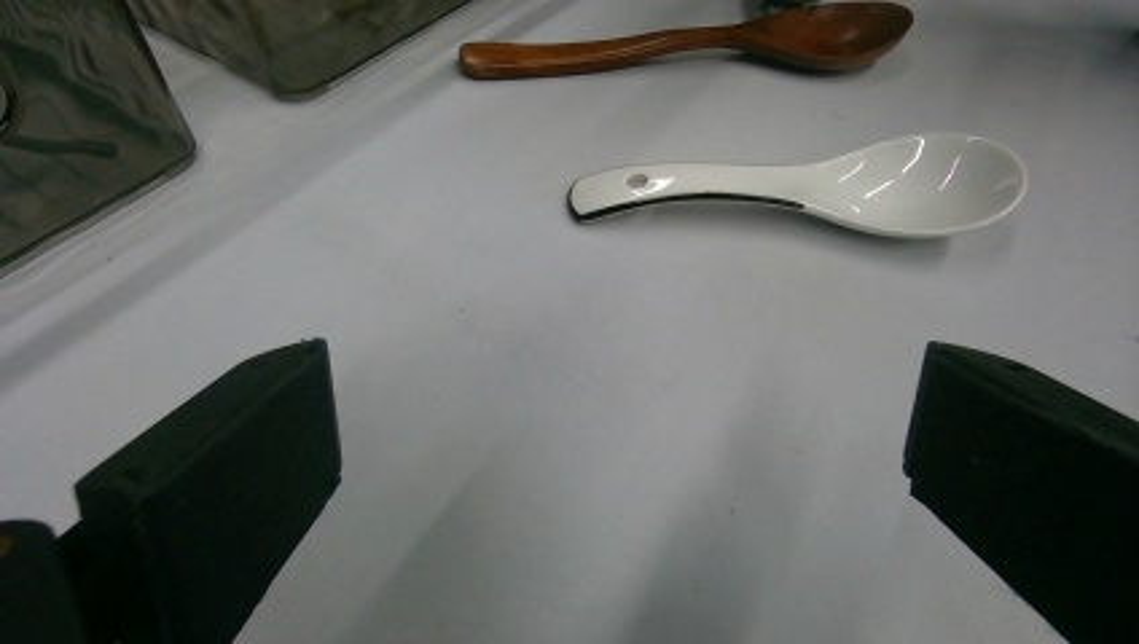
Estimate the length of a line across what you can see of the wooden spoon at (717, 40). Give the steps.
Physical size ≈ 17.0 cm
Endpoints: (462, 46), (900, 36)
Size in pixels = √((900 − 462)² + (46 − 36)²) = 438 px
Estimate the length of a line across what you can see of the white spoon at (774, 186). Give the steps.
Physical size ≈ 13.2 cm
Endpoints: (573, 186), (1024, 186)
Size in pixels = 1024 − 573 = 451 px
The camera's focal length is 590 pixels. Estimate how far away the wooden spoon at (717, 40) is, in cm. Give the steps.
Depth = focal length × physical size ÷ size in pixels = 590 × 17.0 ÷ 438 = 22.9 cm
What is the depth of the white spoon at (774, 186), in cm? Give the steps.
Depth = focal length × physical size ÷ size in pixels = 590 × 13.2 ÷ 451 = 17.3 cm
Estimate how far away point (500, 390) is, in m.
0.14
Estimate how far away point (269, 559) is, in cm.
6.9
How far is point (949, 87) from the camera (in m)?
0.24
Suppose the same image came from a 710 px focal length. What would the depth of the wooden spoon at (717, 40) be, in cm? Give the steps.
Depth = focal length × physical size ÷ size in pixels = 710 × 17.0 ÷ 438 = 27.6 cm
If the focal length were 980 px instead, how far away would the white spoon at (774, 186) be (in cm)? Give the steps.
Depth = focal length × physical size ÷ size in pixels = 980 × 13.2 ÷ 451 = 28.7 cm
